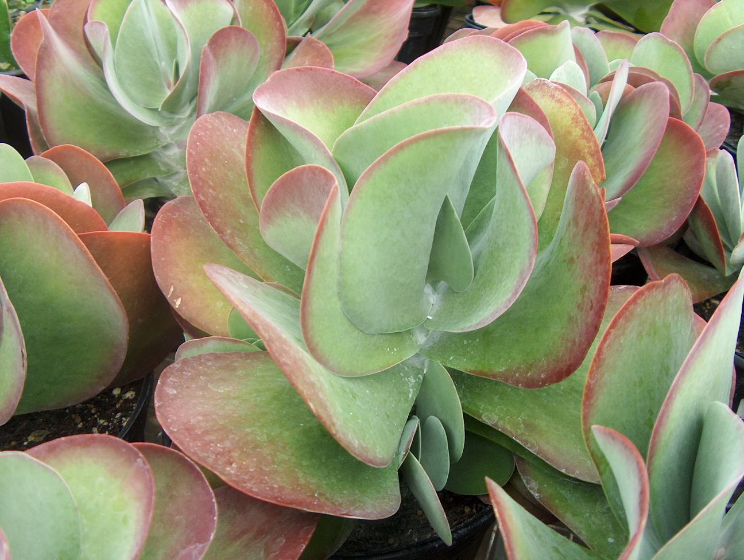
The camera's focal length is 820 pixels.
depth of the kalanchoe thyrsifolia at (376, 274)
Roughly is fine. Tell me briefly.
Approximately 42 centimeters.
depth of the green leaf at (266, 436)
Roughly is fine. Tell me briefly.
Approximately 43 centimeters.
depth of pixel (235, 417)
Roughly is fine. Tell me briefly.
Approximately 43 centimeters.
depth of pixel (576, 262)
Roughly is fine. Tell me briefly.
Approximately 40 centimeters.
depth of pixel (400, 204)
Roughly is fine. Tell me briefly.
Approximately 39 centimeters.
